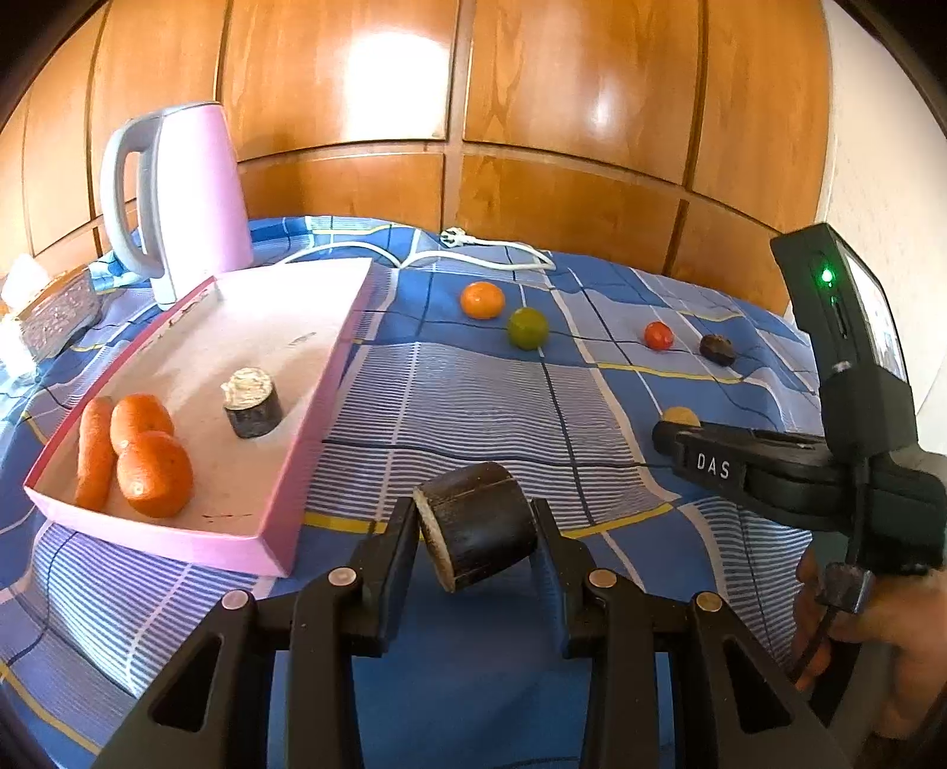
**If I exchange the positions of the red tomato seen at (x=659, y=338) and the pink kettle, which way does the pink kettle travel in this photo, right or left?**
right

**If a robot sorting these two by position mixed up its rule and ordered them left-to-right instead of right-to-left, which comes first, the green fruit seen at (x=527, y=326) or the pink kettle?**
the pink kettle

**Relative to the red tomato seen at (x=659, y=338), is the camera's pointing error a leftward one?**
yes

**Looking from the bottom of the picture upward, is the red tomato seen at (x=659, y=338) seen later than the pink kettle?**
no

